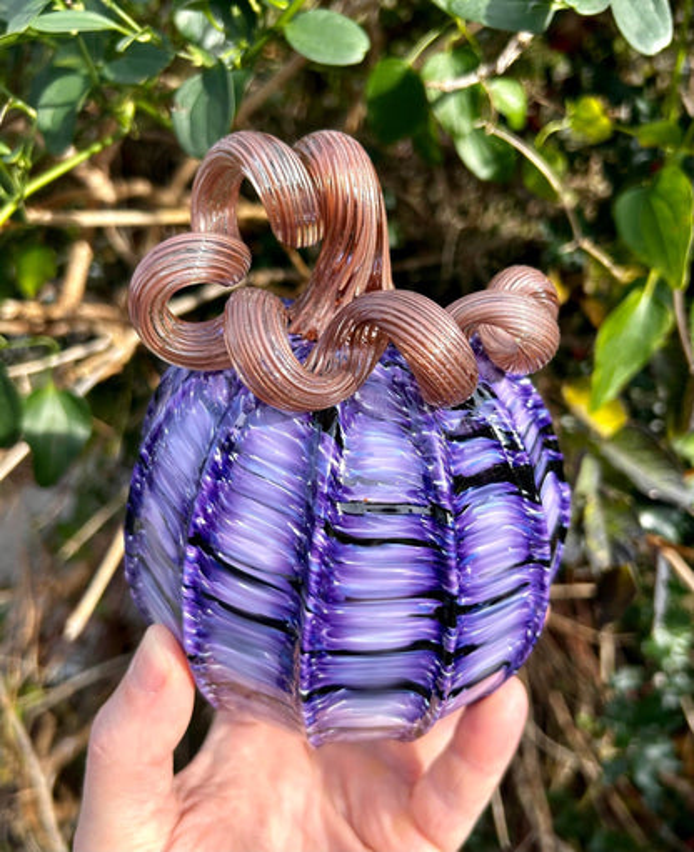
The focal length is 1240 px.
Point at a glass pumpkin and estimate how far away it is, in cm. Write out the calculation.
Position in the image: (349, 544)
Edge pixels: (125, 541), (559, 544)
Span in pixels = √((559 − 125)² + (544 − 541)²) = 434 px
Physical span ≈ 10.4 cm
Distance from the camera = focal length × physical span / span in pixels = 1240 × 10.4 / 434 = 29.7 cm
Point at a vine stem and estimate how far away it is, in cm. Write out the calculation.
Position in the image: (563, 200)
Edge pixels: (489, 122), (624, 282)
Span in pixels = √((624 − 489)² + (282 − 122)²) = 209 px
Physical span ≈ 6.8 cm
Distance from the camera = focal length × physical span / span in pixels = 1240 × 6.8 / 209 = 40.3 cm
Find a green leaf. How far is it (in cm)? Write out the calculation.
Position in the image: (628, 342)
Edge pixels: (593, 407), (656, 289)
Span in pixels = √((656 − 593)² + (407 − 289)²) = 134 px
Physical span ≈ 4.0 cm
Distance from the camera = focal length × physical span / span in pixels = 1240 × 4.0 / 134 = 37.0 cm
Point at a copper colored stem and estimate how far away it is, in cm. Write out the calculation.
Position in the image: (334, 285)
Edge pixels: (164, 242), (554, 349)
Span in pixels = √((554 − 164)² + (349 − 242)²) = 404 px
Physical span ≈ 9.4 cm
Distance from the camera = focal length × physical span / span in pixels = 1240 × 9.4 / 404 = 28.9 cm
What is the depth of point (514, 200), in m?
0.49
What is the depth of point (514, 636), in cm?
31.1
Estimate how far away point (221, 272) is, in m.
0.29
